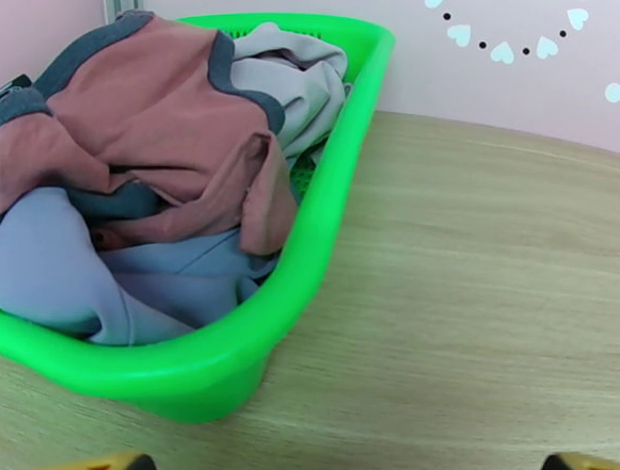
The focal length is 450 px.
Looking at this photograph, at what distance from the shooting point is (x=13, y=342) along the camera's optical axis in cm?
10.8

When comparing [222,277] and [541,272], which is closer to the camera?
[222,277]

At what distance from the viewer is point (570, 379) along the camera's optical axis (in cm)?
19.8

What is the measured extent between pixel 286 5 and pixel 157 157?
0.934ft

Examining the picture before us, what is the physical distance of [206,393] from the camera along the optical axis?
160mm

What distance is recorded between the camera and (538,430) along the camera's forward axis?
179mm

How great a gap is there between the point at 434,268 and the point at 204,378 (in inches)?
7.50

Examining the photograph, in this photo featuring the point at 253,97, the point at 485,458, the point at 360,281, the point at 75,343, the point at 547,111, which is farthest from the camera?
the point at 547,111

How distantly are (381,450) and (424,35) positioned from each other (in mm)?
354

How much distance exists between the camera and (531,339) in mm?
221

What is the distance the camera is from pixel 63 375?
0.341ft

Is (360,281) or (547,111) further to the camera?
(547,111)

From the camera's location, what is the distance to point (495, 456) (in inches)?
6.75

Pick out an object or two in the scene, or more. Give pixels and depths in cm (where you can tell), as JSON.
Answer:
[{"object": "pale grey-lilac shirt", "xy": [301, 80], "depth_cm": 26.8}, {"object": "bright green mesh basket", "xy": [199, 369]}]

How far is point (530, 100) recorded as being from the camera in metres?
0.393

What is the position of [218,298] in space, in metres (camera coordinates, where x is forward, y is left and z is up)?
(0.174, 0.037, -0.025)

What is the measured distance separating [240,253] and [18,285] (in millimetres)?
92

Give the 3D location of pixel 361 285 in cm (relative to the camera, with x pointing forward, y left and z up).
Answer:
(25.8, -3.0, -2.9)
